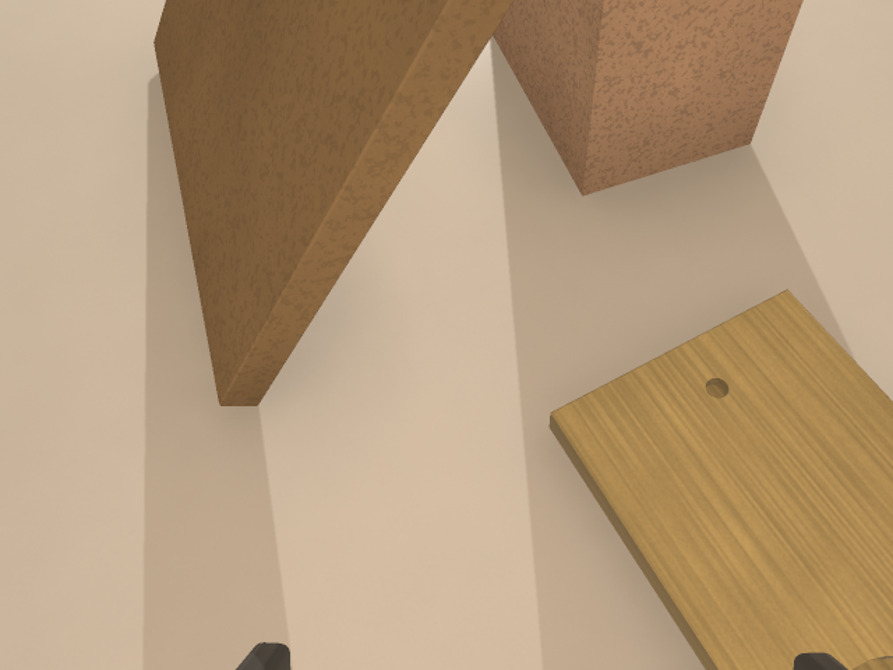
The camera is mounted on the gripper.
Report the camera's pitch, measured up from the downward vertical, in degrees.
31
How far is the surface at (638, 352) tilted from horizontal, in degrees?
0
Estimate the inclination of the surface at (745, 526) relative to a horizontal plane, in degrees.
0
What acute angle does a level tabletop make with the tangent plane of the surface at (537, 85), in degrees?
90
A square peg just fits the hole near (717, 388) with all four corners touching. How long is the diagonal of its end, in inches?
0.2
